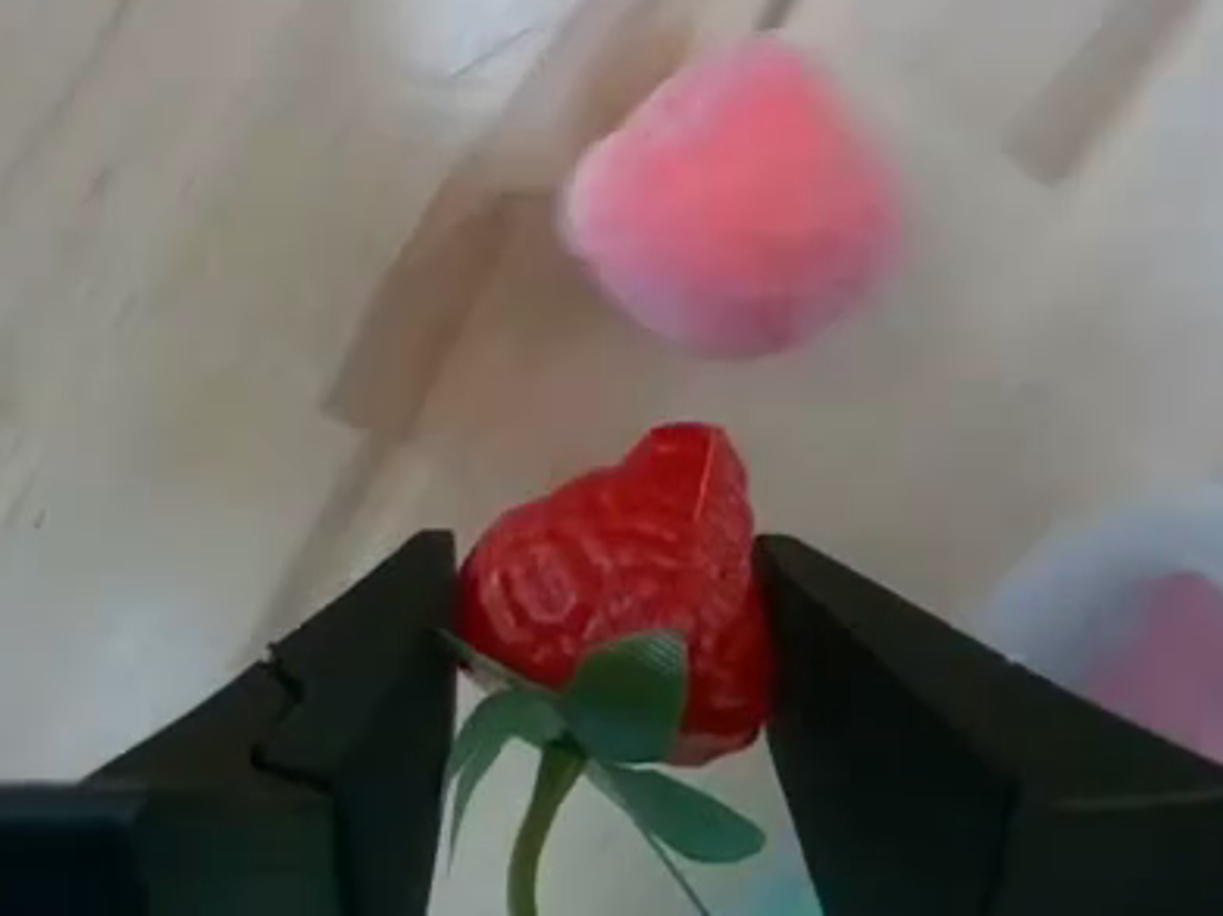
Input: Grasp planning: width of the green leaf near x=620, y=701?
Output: 11 mm.
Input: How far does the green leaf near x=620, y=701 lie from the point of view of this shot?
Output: 88 mm.
